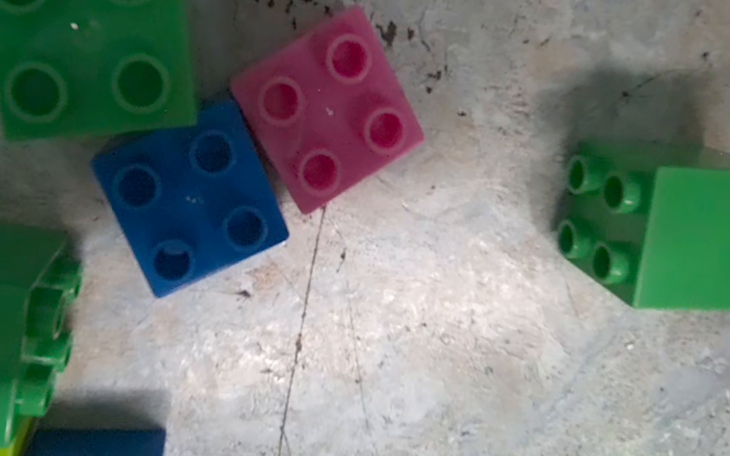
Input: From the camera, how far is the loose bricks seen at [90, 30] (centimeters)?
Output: approx. 9.9 cm
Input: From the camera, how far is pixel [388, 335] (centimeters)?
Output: approx. 17.5 cm
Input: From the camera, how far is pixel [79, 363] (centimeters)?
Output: approx. 15.6 cm
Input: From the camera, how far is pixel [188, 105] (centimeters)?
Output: approx. 10.5 cm
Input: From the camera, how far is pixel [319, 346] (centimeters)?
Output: approx. 17.1 cm
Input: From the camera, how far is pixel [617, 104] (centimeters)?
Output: approx. 16.9 cm
